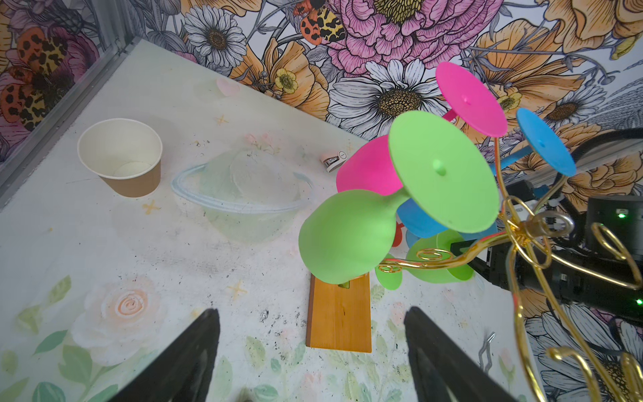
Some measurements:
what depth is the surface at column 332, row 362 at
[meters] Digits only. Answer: 0.383
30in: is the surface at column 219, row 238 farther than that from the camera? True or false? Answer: false
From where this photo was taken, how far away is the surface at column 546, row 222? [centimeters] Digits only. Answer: 18.4
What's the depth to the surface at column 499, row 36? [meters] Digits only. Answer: 0.439
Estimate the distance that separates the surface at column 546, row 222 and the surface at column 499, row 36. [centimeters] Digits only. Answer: 43.7
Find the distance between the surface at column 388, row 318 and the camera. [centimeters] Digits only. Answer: 46.1
